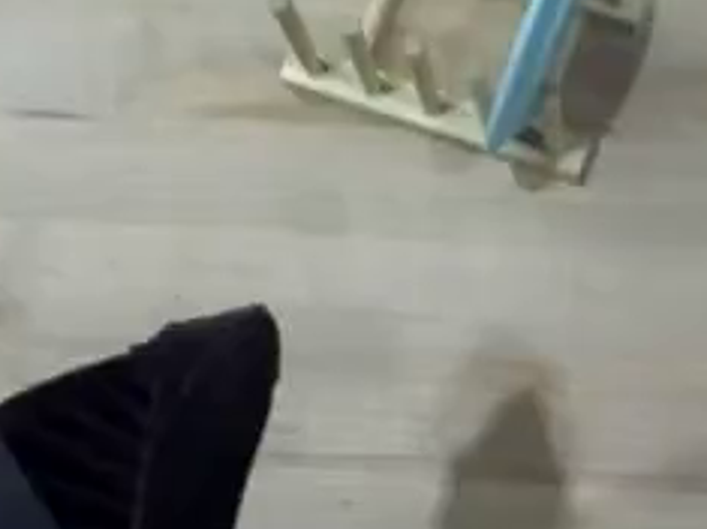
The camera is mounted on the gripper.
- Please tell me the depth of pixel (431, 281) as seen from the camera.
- ~0.426 m
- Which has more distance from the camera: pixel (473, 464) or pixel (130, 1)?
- pixel (130, 1)
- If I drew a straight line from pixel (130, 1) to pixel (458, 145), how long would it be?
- ~0.156 m
